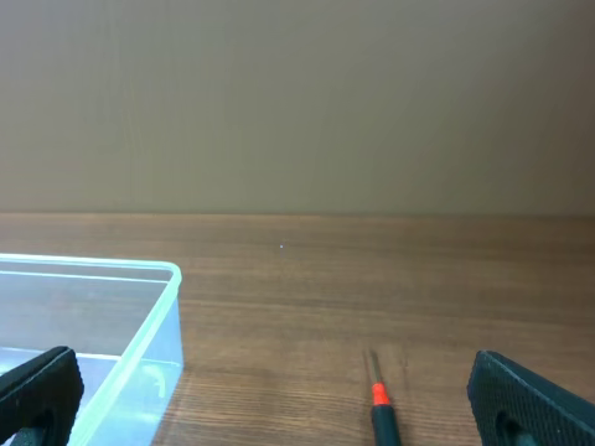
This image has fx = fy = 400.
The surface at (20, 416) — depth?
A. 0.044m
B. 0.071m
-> B
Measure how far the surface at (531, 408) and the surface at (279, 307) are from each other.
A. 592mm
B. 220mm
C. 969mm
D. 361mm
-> D
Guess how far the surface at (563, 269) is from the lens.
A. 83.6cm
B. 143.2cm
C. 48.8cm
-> C
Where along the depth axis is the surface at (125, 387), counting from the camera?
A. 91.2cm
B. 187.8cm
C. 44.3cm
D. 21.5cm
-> D
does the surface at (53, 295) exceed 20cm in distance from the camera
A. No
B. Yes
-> B
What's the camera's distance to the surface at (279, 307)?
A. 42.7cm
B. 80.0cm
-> A
